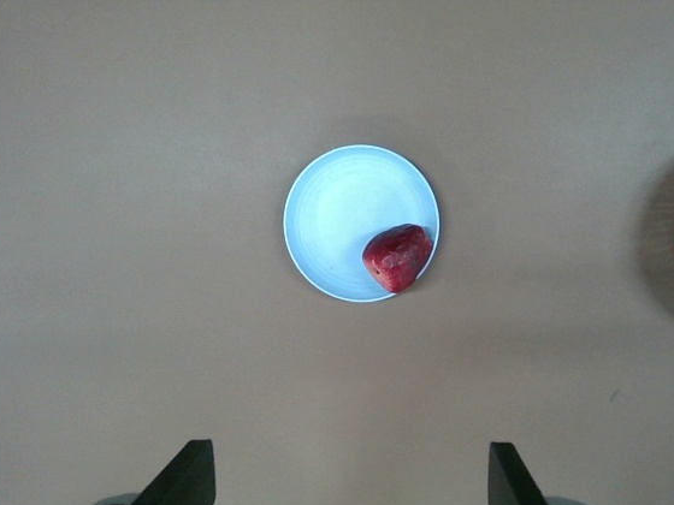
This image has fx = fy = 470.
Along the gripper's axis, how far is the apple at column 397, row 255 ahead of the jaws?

Roughly 40.1 cm.

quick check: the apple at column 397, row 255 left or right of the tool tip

Right.

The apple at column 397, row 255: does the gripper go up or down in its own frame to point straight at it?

Up.

